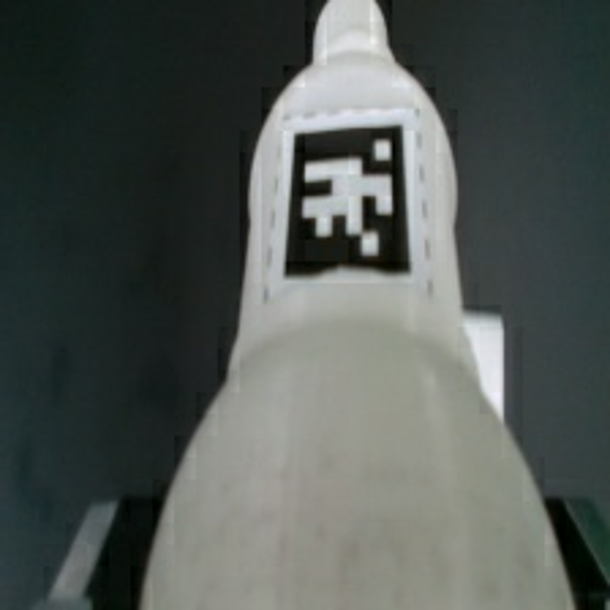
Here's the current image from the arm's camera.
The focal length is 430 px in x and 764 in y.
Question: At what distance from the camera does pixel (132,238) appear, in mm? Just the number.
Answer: 196

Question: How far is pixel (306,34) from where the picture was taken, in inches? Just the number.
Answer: 8.5

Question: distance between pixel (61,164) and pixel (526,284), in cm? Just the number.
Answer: 22.8

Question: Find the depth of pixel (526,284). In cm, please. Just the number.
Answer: 22.4

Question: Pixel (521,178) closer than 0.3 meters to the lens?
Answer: yes

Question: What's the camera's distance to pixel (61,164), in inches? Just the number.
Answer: 7.6

